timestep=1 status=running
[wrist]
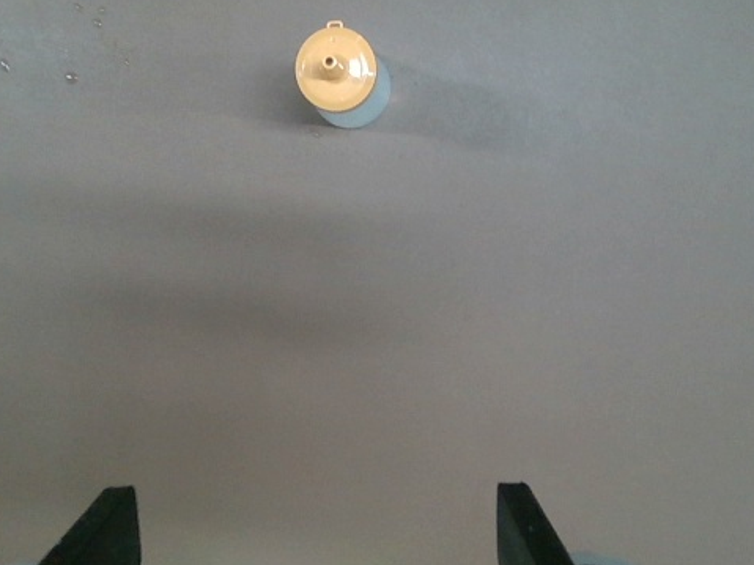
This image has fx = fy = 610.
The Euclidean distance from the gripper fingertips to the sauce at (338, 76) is 29.0 cm.
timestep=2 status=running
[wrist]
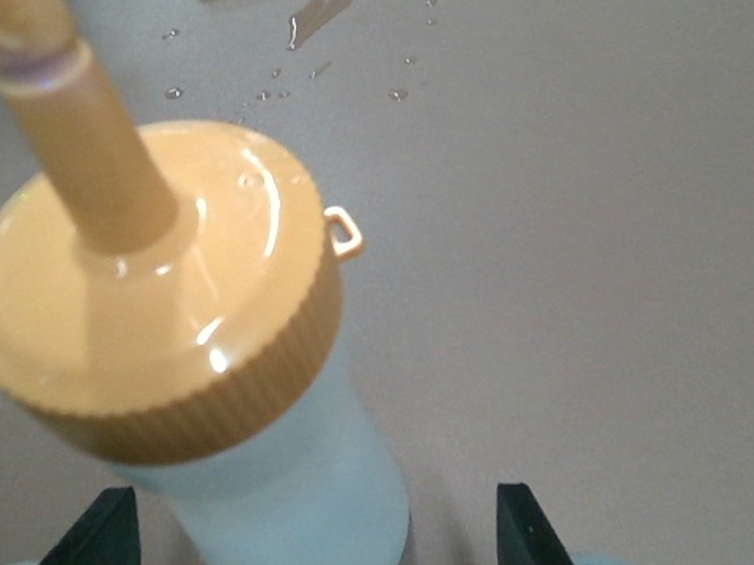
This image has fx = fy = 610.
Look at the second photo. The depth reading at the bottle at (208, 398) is 7.9 cm.
